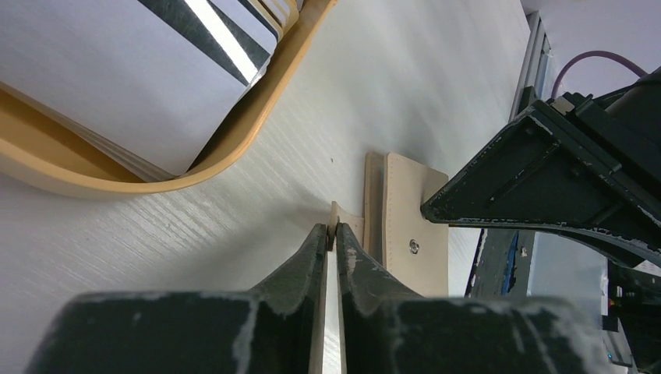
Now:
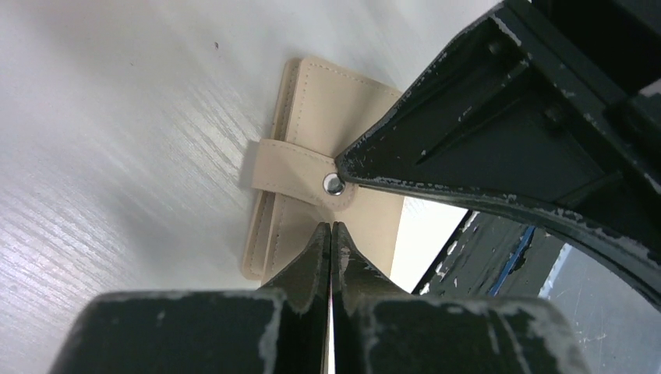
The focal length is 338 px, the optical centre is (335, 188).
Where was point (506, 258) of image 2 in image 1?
[502, 280]
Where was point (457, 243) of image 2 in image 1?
[475, 276]
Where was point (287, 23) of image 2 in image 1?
[365, 134]
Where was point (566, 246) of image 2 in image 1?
[532, 261]
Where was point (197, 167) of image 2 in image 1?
hidden
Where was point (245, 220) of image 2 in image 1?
hidden
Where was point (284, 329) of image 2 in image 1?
on the gripper
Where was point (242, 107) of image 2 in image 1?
[351, 203]
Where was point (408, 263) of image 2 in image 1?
hidden
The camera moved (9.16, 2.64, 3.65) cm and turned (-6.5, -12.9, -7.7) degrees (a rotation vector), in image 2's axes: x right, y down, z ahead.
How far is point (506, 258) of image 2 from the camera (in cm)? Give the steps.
Same point in image 1: (502, 280)
Lens distortion: small
Without the rotation = (502, 280) rotated by (6.5, 12.9, 7.7) degrees = (589, 280)
Parallax in x = 589 − 506 = 83 px
Pixels from centre = 589 − 335 = 254 px
Depth = (focal length × move right − pixels from centre × move ahead) ÷ parallax = (338 × 9.16 − 254 × 3.65) ÷ 83 = (3096.08 − 927.1) ÷ 83 = 2168.98 ÷ 83 = 26.1 cm
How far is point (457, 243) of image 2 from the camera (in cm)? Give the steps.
Same point in image 1: (475, 276)
Lens distortion: small
Without the rotation = (475, 276) rotated by (6.5, 12.9, 7.7) degrees = (557, 269)
Parallax in x = 557 − 457 = 100 px
Pixels from centre = 557 − 335 = 222 px
Depth = (focal length × move right − pixels from centre × move ahead) ÷ parallax = (338 × 9.16 − 222 × 3.65) ÷ 100 = (3096.08 − 810.3) ÷ 100 = 2285.78 ÷ 100 = 22.9 cm
